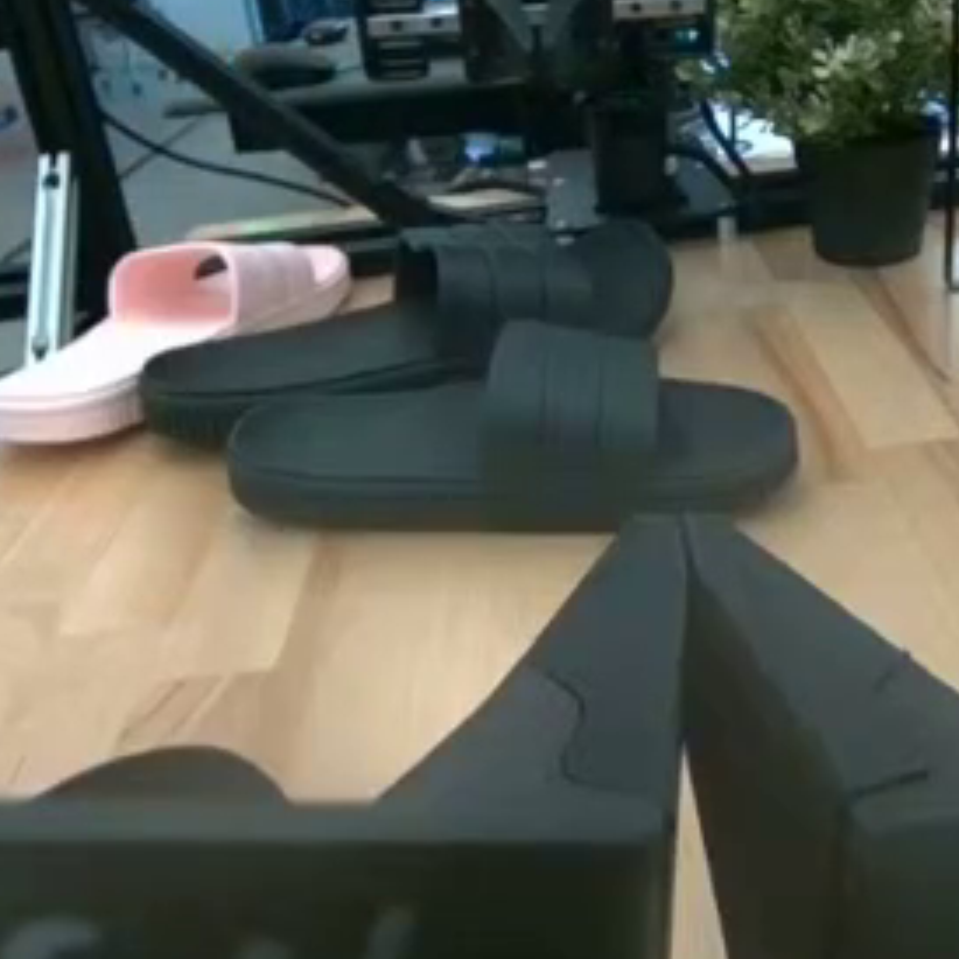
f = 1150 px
### In image pixel coordinates, with x growing rightward, does the black slide near (488, 274) have a smaller x value than the pink slide near (197, 292)?
(A) yes (B) no
B

### A gripper sweeps horizontally across the image from the right edge to the left edge. Which does it pass first, the pink slide near (197, 292) or the black slide near (488, 274)?
(A) the black slide (B) the pink slide
A

